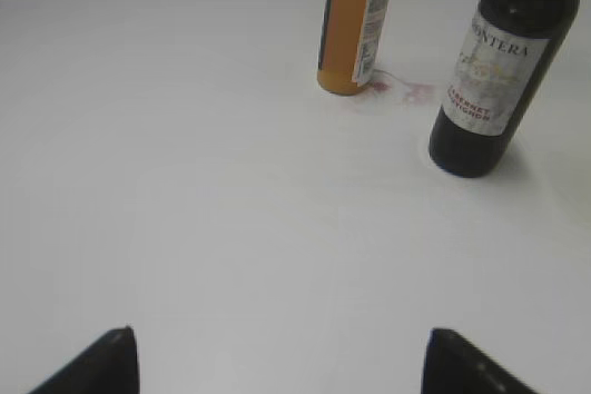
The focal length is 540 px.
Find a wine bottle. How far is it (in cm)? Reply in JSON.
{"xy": [503, 74], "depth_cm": 37.7}
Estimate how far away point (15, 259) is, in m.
0.39
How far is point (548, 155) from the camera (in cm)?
47.6
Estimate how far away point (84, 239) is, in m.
0.40
